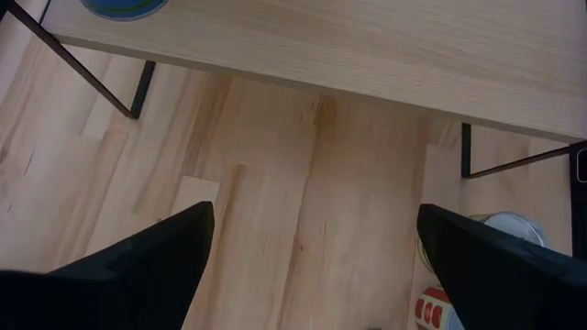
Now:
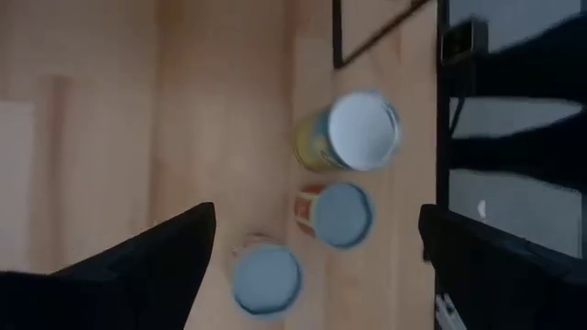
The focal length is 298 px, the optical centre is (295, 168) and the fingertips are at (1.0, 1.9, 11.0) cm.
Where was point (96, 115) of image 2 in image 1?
[260, 198]
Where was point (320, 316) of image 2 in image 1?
out of view
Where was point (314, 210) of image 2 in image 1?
[445, 318]
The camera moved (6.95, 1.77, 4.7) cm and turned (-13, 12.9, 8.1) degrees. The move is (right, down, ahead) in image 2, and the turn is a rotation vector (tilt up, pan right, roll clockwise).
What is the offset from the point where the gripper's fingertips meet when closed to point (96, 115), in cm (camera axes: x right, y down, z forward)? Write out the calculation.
Same point in image 1: (260, 198)
Lens distortion: small
Corrected for the turn = (260, 198) rotated by (13, -12.9, -8.1) degrees = (189, 140)
Shift in x = 189 − 96 = 93 px
Pixels from centre = 189 − 295 = -106 px
Depth = (focal length × move right − pixels from centre × move ahead) ÷ shift = (298 × 6.95 − (-106) × 4.7) ÷ 93 = (2071.1 − (-498.2)) ÷ 93 = 2569.3 ÷ 93 = 27.6 cm
Right of the camera ≈ -18.7 cm
Down from the camera ≈ -5.0 cm
From the fingertips = (right, down, depth) − fingertips = (-18.7, -5.0, 27.6) − (1.0, 1.9, 11.0) = (-19.7, -6.9, 16.6) cm
Between the fingers? no
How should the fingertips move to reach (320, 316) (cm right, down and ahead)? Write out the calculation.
Same point in image 1: out of view, so can't triangulate
Depth by eye ≈ 33.0 cm
Right of the camera ≈ 2.8 cm
Down from the camera ≈ 16.6 cm
From the fingertips = (right, down, depth) − fingertips = (2.8, 16.6, 33.0) − (1.0, 1.9, 11.0) = (1.8, 14.7, 22.0) cm
Between the fingers? no
